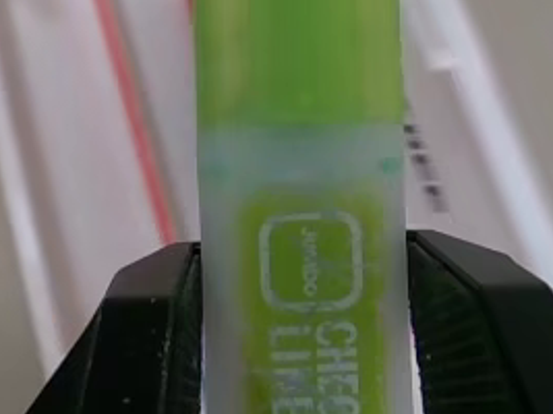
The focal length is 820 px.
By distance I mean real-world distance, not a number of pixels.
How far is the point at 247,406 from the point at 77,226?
12.9 centimetres

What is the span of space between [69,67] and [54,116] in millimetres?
16

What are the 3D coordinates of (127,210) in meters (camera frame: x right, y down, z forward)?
(-0.039, 0.001, 0.214)

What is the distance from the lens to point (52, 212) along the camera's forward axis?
20.8cm

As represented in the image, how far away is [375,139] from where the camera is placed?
93mm

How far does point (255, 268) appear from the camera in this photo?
9.1 cm

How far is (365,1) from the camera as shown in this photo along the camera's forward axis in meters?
0.094

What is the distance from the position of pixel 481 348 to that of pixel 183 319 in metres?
0.028

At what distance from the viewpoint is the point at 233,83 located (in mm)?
93

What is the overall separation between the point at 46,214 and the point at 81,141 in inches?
0.90

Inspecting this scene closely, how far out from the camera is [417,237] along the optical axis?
95 mm

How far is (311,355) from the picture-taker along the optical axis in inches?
3.56

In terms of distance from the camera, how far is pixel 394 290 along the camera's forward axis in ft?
0.304

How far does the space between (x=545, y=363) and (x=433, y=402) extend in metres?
0.021

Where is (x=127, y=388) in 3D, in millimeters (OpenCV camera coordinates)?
(-12, 15, 67)

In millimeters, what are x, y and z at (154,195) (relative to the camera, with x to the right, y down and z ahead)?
(-33, -3, 218)

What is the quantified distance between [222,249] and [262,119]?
0.050 ft

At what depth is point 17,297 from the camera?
0.197 metres
